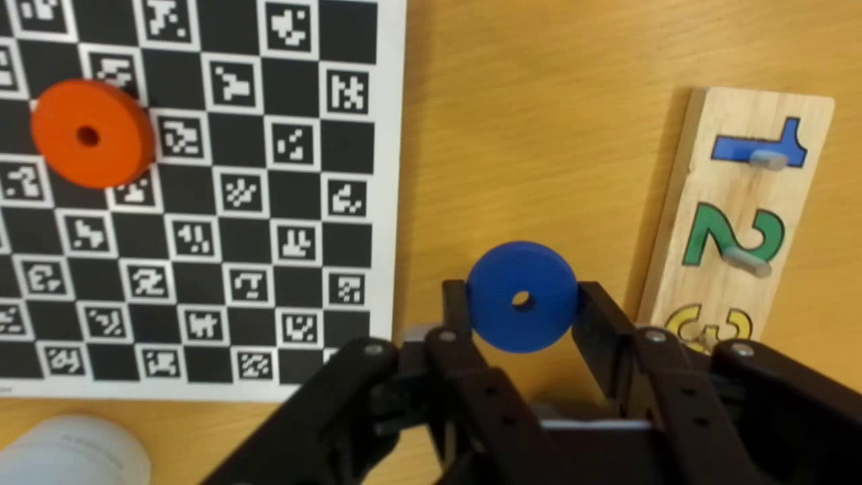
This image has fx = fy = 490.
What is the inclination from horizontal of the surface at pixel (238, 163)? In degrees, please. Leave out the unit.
4
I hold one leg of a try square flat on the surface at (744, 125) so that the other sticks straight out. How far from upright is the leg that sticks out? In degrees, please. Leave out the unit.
2
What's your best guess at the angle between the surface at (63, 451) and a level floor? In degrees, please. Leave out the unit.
88
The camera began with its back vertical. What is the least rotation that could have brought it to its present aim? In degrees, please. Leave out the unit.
72
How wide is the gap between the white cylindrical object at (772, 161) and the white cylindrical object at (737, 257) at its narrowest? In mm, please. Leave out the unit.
34
